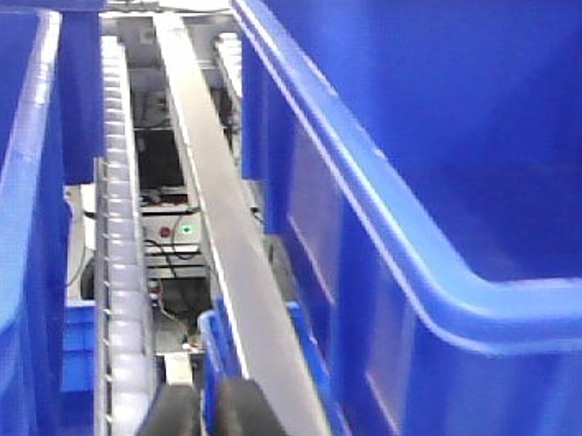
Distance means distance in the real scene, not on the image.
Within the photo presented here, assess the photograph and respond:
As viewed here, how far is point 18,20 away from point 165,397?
0.53 metres

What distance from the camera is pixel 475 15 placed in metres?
0.68

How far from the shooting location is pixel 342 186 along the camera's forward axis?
1.221 ft

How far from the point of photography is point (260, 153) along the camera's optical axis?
0.62 meters

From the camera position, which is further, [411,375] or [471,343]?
[411,375]

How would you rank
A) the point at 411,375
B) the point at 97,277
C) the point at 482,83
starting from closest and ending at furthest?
the point at 411,375, the point at 97,277, the point at 482,83

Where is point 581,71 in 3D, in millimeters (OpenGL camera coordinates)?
(244, 124, -725)

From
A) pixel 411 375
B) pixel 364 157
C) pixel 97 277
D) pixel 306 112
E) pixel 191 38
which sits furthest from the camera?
pixel 191 38

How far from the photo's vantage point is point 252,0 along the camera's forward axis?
590 mm

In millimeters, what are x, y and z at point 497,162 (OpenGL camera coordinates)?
(181, 49, -742)

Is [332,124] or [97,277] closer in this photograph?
[332,124]

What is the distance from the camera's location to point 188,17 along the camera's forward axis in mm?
1155

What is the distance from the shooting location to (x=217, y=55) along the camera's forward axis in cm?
111.7

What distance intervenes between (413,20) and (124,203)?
0.28 metres

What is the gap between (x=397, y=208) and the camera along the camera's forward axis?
0.33 m

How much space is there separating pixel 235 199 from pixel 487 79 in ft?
0.85

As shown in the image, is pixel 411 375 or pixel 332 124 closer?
pixel 411 375

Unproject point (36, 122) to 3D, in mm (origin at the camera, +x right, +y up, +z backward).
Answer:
(-125, 47, -391)

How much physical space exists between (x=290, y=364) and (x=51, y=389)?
0.12 meters

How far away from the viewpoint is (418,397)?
1.004 ft

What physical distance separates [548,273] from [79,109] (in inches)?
14.70

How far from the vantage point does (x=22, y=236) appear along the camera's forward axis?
28.0 centimetres
